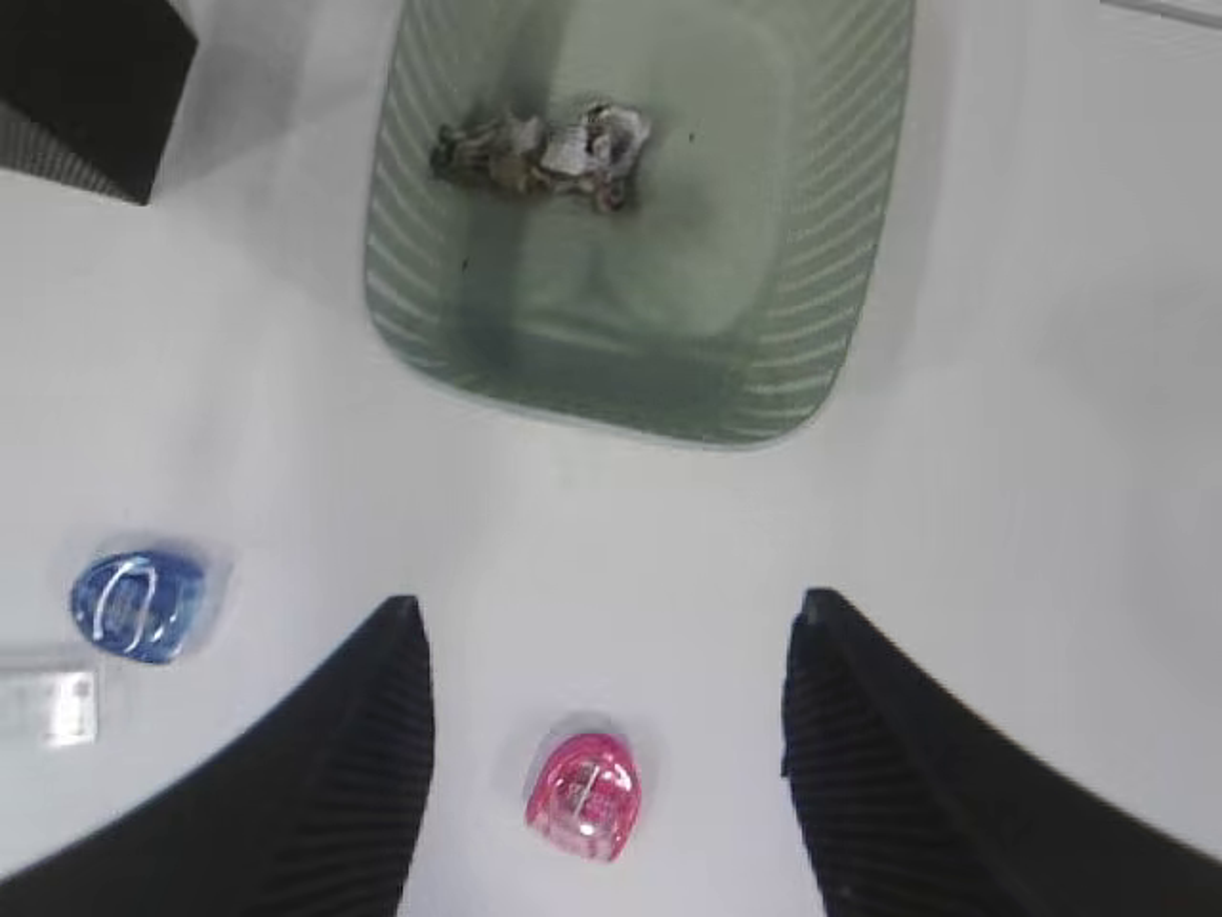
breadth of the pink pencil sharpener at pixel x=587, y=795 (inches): 1.6
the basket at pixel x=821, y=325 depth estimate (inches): 12.1
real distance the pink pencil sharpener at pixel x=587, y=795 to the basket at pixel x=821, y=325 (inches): 7.3
